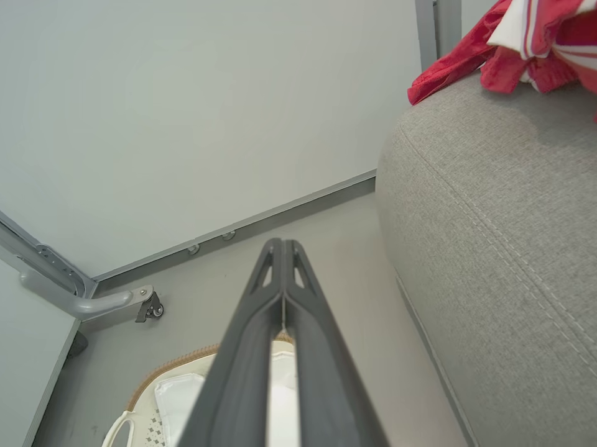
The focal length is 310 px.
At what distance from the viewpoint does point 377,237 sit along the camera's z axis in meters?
0.674

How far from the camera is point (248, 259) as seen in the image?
2.508 ft

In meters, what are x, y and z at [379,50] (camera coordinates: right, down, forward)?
(0.146, -0.313, 0.560)

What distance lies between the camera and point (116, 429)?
1.258 feet

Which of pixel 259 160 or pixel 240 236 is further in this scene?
pixel 240 236

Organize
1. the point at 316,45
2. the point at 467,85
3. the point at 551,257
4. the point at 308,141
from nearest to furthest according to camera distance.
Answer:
1. the point at 551,257
2. the point at 467,85
3. the point at 316,45
4. the point at 308,141

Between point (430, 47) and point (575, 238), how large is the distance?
513 mm

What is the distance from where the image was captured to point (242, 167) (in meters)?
0.664

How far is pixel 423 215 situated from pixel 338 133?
40.5 centimetres

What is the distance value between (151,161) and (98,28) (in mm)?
248

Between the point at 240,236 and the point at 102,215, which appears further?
the point at 240,236

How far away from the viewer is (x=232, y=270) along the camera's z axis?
75.4 centimetres

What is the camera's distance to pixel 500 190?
231 mm

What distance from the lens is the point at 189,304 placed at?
28.47 inches

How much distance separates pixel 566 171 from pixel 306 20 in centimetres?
45.9

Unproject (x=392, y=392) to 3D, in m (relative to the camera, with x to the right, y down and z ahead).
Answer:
(0.138, 0.251, 0.461)

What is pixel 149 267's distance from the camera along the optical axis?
0.886 metres

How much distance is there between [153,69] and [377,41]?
15.76 inches

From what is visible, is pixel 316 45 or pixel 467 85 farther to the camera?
pixel 316 45

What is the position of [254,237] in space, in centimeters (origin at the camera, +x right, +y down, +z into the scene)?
(-12.0, 3.9, 81.6)

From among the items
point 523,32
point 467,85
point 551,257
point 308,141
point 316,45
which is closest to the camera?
point 551,257

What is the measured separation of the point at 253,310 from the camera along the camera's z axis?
74mm

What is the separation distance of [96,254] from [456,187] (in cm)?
83.1
